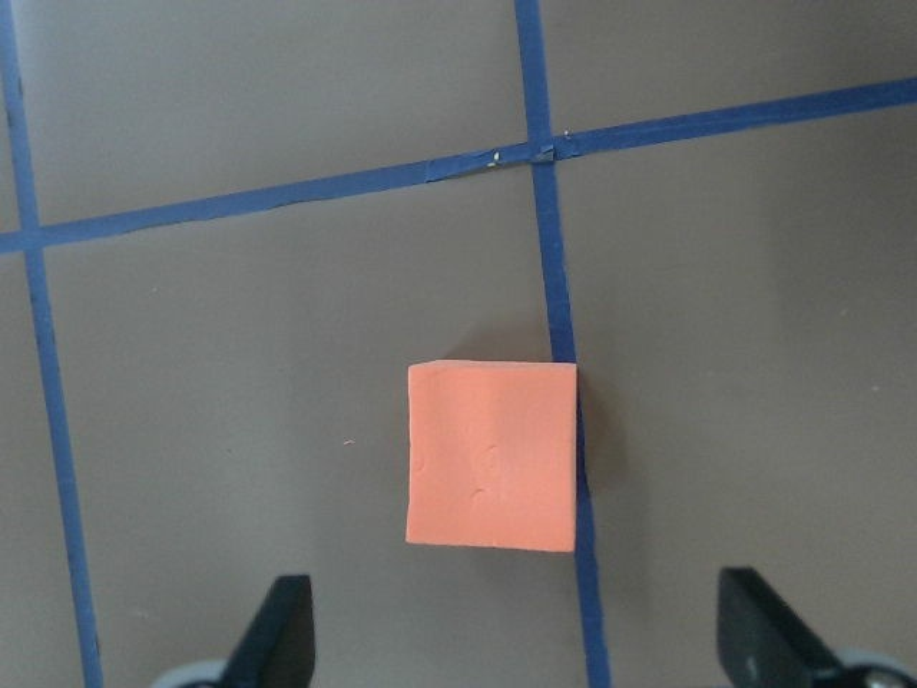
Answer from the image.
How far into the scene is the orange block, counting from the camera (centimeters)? 22.5
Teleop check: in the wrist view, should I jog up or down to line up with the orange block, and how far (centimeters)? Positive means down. -2.5
